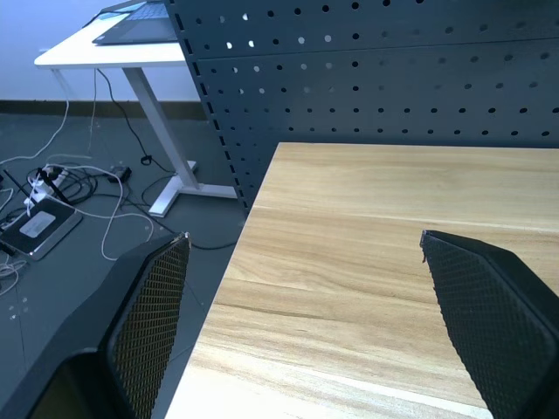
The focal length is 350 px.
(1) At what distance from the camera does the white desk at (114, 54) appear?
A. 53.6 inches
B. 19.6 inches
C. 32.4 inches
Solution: C
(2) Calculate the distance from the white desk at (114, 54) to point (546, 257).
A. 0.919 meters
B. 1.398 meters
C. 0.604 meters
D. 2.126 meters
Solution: A
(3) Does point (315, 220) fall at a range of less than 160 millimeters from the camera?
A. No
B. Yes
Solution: A
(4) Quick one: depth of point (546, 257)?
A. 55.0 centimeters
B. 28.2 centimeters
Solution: B
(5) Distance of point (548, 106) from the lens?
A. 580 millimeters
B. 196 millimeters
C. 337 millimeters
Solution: C
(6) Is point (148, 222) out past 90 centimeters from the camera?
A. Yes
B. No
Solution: A
